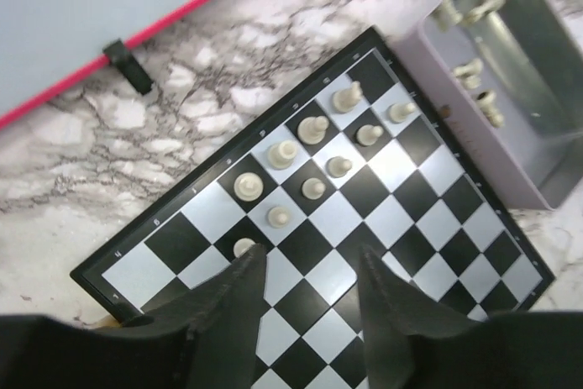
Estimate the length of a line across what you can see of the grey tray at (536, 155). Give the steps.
Real size ≈ 17.0 cm
Edges: (469, 24), (581, 179)
Apparent size = √((581 - 469)² + (179 - 24)²) = 191 px
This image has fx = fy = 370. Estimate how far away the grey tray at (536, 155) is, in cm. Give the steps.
Depth = focal length · real size / apparent size = 370 · 17.0 / 191 = 32.9 cm
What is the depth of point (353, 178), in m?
0.282
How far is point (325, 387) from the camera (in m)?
0.280
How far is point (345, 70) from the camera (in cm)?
27.9
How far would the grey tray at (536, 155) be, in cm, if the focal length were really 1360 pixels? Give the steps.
Depth = focal length · real size / apparent size = 1360 · 17.0 / 191 = 121.0 cm
